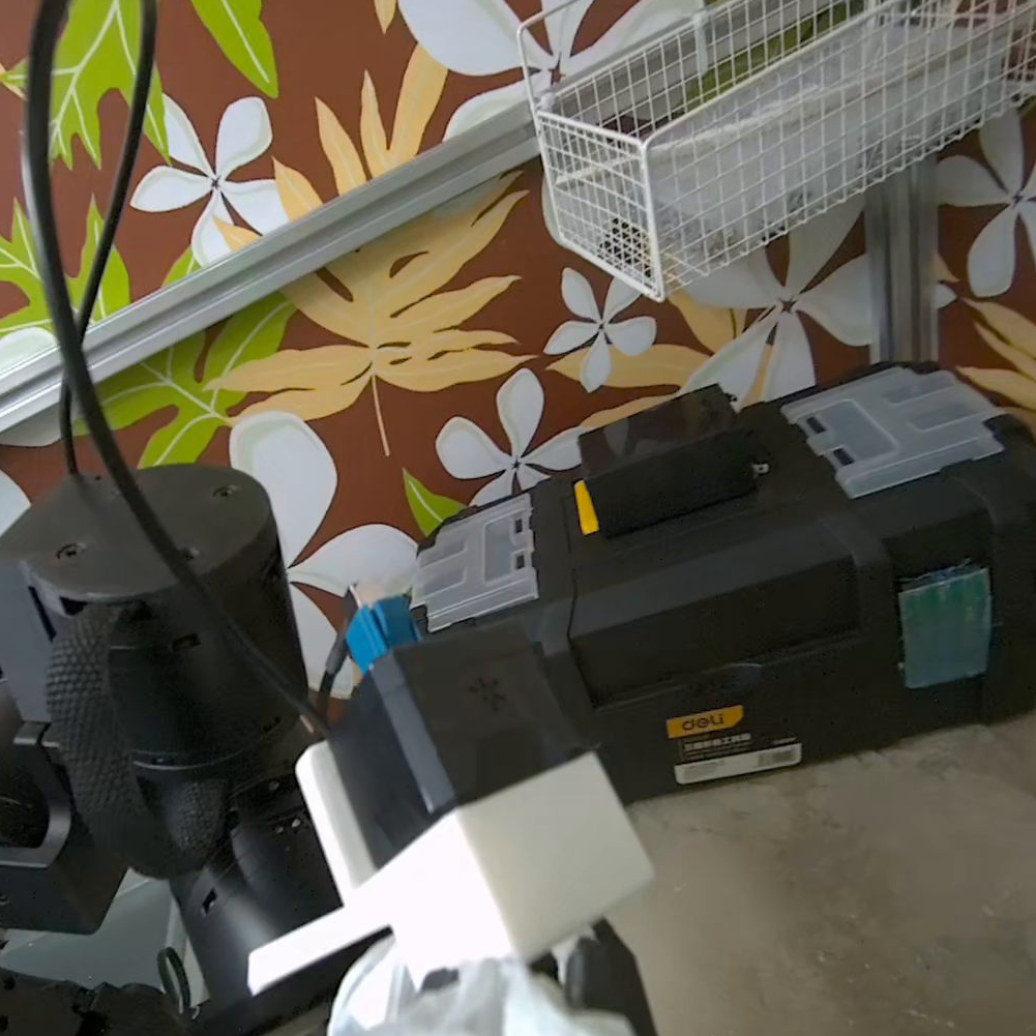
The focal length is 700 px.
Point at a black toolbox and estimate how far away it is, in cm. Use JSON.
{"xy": [800, 580], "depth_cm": 40.4}
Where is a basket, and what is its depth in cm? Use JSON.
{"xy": [765, 76], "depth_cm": 48.5}
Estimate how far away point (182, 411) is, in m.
0.53
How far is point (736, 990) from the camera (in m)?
0.41
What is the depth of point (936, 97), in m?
0.40
